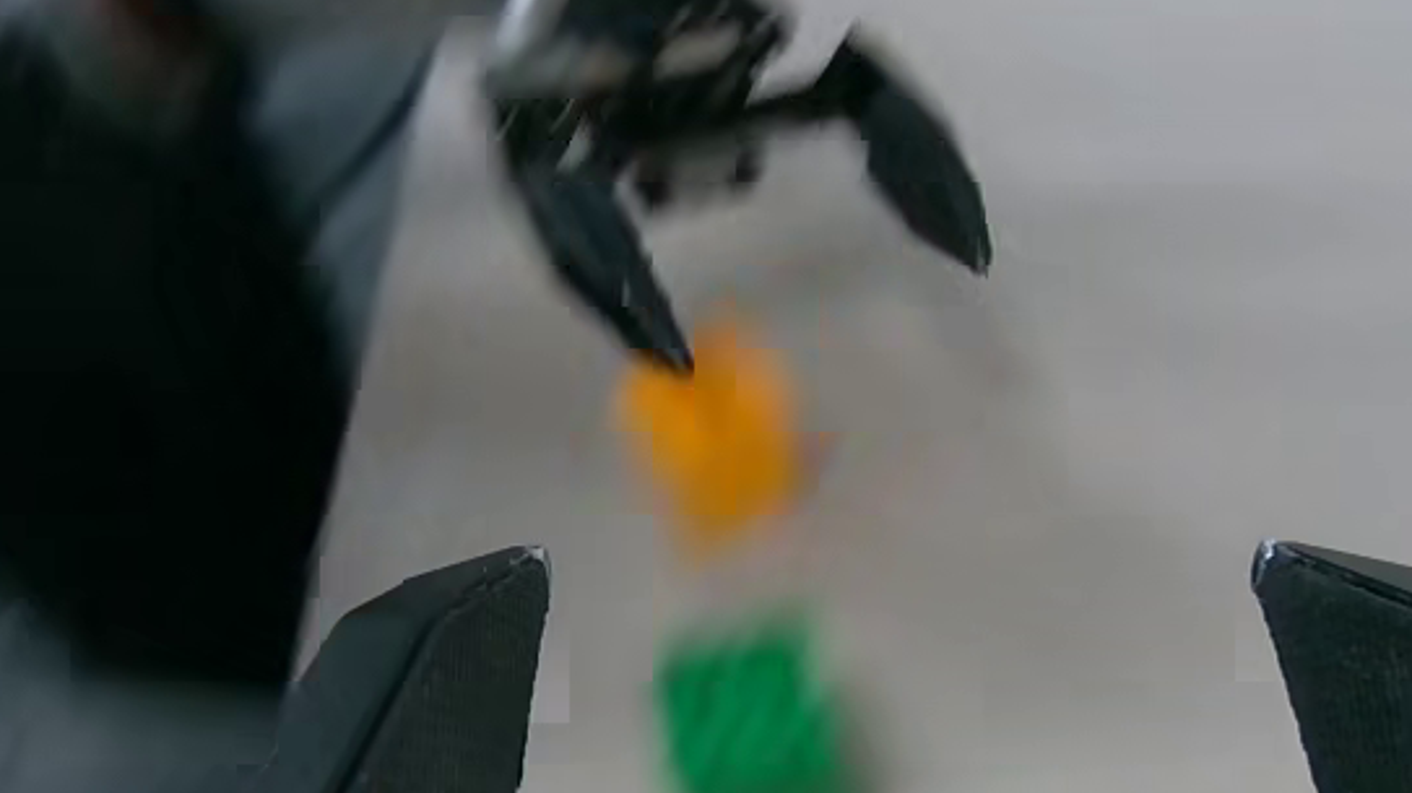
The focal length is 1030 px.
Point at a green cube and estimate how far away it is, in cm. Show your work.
Location: (752, 726)
Edges: (670, 752), (840, 713)
Apparent size = √((840 - 670)² + (752 - 713)²) = 174 px
Actual size ≈ 3.1 cm
Distance from the camera = focal length × actual size / apparent size = 1030 × 3.1 / 174 = 18.4 cm
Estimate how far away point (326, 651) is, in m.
0.07
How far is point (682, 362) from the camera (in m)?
0.24
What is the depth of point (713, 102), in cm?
26.2
